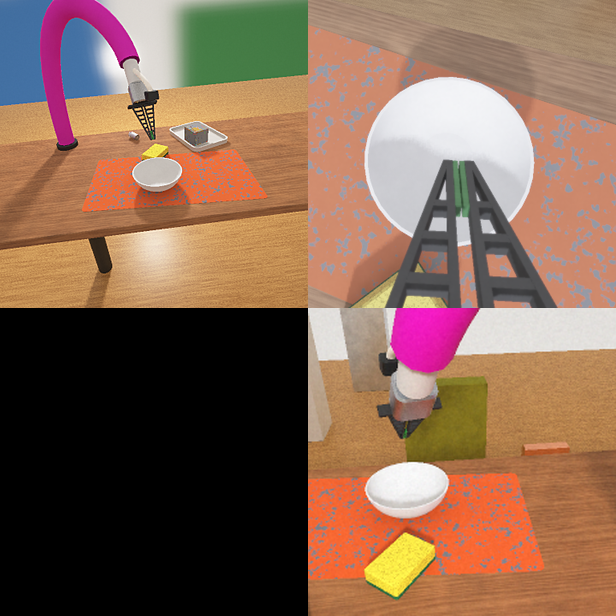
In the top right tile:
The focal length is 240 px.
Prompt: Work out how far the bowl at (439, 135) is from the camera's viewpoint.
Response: 0.264 m

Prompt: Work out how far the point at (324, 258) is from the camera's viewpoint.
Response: 0.244 m

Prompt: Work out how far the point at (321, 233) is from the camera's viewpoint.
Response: 0.245 m

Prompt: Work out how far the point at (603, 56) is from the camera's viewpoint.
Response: 1.300 m

